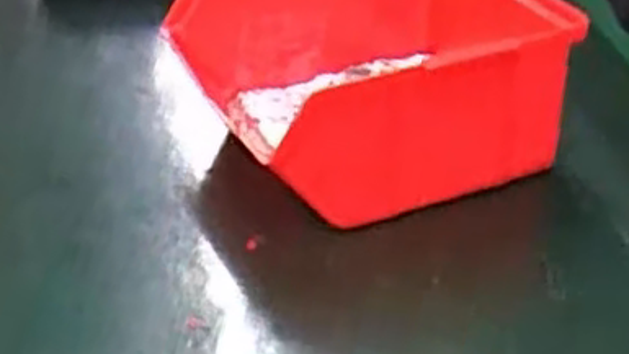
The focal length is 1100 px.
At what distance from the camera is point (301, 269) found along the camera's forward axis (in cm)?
39.3

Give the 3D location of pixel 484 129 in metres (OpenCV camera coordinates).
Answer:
(0.062, -0.017, 0.402)

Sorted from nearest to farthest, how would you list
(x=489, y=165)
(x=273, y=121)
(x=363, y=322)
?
1. (x=363, y=322)
2. (x=489, y=165)
3. (x=273, y=121)

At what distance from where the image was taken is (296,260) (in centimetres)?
39.5

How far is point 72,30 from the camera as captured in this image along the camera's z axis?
0.589 metres

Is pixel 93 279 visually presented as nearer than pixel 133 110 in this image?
Yes

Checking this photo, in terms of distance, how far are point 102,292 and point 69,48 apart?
21.7cm

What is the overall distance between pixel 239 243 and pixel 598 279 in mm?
129

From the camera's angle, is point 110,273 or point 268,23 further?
point 268,23

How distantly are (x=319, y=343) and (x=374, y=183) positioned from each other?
6.8 centimetres

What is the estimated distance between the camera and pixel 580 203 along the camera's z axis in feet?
1.413

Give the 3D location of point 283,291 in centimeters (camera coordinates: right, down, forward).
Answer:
(-1.1, 4.0, 38.5)

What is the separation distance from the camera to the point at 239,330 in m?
0.370

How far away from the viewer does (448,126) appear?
0.392 m

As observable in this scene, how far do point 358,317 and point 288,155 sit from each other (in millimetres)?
60

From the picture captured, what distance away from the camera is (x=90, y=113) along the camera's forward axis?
50.2 cm

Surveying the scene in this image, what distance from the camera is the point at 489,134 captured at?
1.333 feet

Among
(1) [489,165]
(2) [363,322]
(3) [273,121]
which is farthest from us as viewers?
(3) [273,121]

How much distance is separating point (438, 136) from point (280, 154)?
59 mm

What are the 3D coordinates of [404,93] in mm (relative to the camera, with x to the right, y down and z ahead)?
(30, -28, 374)

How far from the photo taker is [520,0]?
0.450 metres

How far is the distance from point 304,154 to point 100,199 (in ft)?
0.347

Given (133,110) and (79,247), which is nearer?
(79,247)
